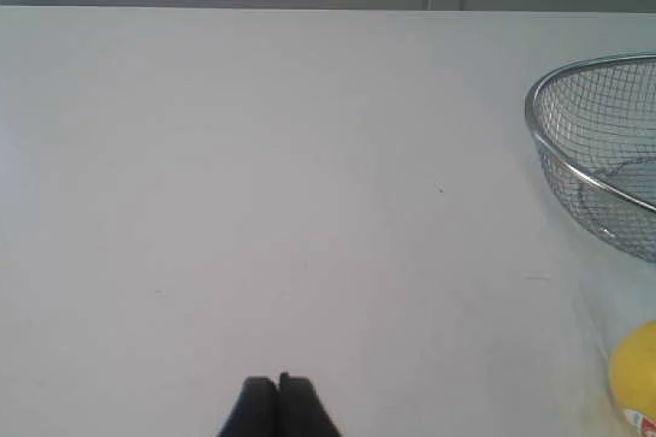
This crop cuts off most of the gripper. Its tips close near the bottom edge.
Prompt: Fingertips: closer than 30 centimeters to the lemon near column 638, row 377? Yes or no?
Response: Yes

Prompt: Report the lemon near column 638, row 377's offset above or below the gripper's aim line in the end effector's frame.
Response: 6.1 centimeters down

